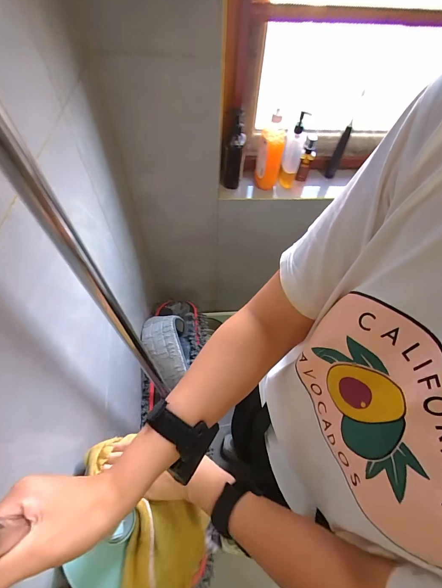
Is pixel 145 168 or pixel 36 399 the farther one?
pixel 145 168

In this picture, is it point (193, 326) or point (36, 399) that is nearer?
point (36, 399)

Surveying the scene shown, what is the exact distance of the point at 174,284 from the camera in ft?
3.919

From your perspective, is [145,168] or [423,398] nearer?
[423,398]

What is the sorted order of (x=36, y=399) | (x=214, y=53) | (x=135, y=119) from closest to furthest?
1. (x=36, y=399)
2. (x=214, y=53)
3. (x=135, y=119)

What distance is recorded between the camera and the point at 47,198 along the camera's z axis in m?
0.252

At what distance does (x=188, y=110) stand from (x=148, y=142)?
0.162 meters

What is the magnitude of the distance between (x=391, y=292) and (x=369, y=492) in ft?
0.527

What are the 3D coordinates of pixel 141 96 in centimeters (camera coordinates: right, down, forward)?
(-18.3, -45.2, 66.6)

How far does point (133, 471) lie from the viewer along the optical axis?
253mm

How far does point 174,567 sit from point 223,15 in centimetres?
78.3

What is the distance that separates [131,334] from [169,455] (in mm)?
230

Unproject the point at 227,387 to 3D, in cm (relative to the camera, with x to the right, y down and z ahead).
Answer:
(0.7, 9.7, 30.2)

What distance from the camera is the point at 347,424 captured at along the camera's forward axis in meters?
0.253

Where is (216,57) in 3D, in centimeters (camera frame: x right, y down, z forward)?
(-0.9, -48.8, 59.9)

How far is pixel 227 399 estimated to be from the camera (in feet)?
0.991

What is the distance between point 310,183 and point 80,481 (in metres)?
0.973

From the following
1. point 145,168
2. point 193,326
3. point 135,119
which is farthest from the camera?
point 193,326

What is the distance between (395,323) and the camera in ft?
0.671

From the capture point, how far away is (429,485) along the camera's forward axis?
0.185 metres

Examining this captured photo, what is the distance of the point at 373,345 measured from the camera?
0.219m

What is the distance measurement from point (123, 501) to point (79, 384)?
0.263 m

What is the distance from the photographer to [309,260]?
26.6 cm
